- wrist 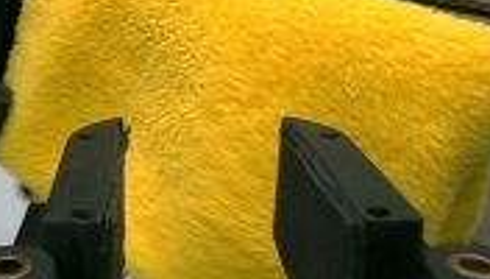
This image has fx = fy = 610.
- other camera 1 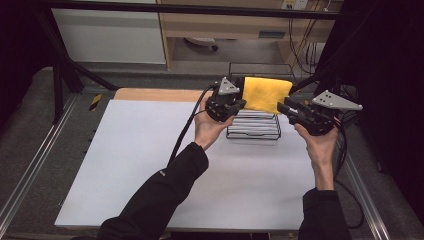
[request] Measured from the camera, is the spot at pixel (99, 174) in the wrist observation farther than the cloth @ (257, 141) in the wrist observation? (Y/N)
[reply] N
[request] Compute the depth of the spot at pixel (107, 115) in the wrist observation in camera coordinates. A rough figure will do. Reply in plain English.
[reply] I'd estimate 168 mm.
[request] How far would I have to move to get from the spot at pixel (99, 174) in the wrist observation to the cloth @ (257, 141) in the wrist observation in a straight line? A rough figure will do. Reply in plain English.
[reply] Roughly 65 mm in a straight line.
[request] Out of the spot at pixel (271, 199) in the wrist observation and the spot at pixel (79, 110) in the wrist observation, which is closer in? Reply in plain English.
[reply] The spot at pixel (271, 199) in the wrist observation, I think.
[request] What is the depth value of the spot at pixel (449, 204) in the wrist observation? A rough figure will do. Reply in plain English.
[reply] Approximately 137 mm.
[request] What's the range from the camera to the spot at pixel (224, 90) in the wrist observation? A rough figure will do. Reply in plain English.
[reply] The camera is 149 mm from the spot at pixel (224, 90) in the wrist observation.
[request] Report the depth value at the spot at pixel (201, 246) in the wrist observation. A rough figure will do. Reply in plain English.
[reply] The depth is 146 mm.
